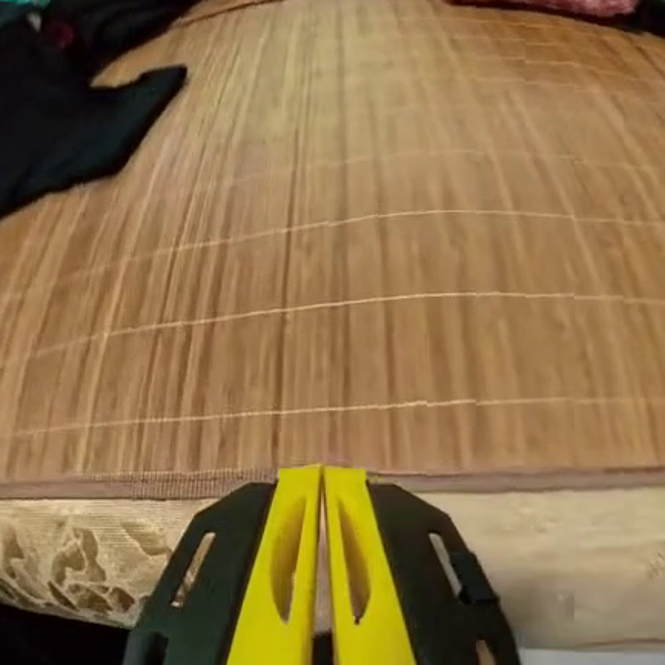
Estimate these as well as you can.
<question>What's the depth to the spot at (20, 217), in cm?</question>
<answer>35.7cm</answer>
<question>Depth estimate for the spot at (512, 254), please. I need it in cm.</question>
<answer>22.2cm</answer>
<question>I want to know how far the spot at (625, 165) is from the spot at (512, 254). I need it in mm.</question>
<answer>138mm</answer>
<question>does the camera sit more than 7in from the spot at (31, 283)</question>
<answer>yes</answer>
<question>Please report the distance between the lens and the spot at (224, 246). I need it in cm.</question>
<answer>26.2cm</answer>
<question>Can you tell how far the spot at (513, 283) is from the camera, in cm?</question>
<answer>21.2cm</answer>
